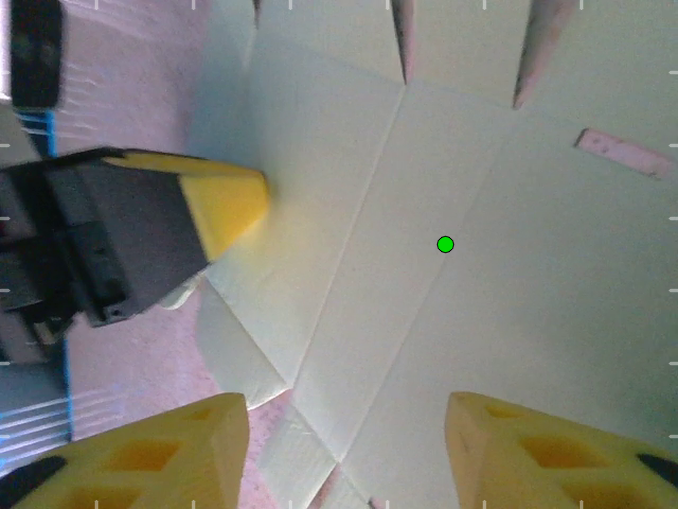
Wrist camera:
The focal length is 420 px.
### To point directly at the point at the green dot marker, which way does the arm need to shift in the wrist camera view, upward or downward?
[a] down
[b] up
[b] up

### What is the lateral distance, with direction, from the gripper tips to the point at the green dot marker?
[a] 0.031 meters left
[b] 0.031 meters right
[b] 0.031 meters right

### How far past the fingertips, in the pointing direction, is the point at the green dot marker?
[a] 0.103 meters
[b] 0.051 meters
[b] 0.051 meters

